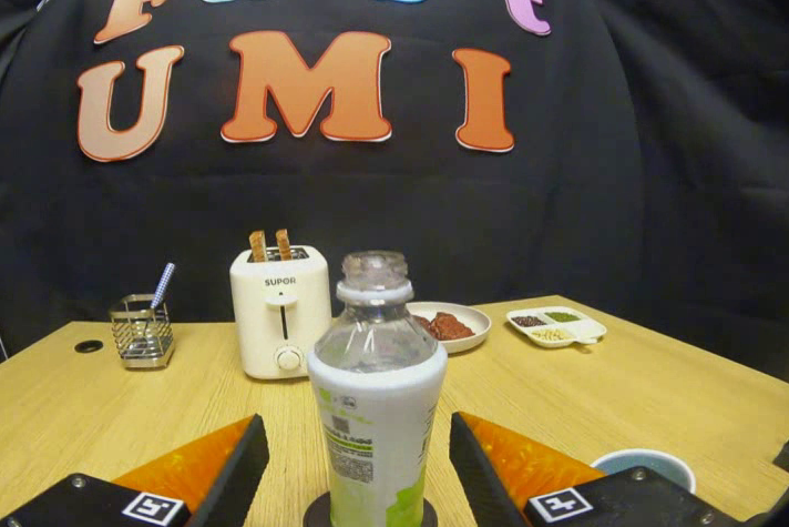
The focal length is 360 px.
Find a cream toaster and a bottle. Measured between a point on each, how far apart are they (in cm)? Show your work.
Cream toaster: at (278, 286), depth ~ 40.3 cm
Bottle: at (377, 362), depth ~ 12.2 cm
Offset across the image ~ 9.8 cm
Depth offset = 40.3 - 12.2 = 28.1 cm
Straight-line distance = sqrt(offset across the image**2 + depth offset**2) = sqrt(9.8**2 + 28.1**2) = 29.8 cm
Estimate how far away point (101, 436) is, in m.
0.260
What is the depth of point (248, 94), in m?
0.591
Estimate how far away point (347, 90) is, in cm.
61.8
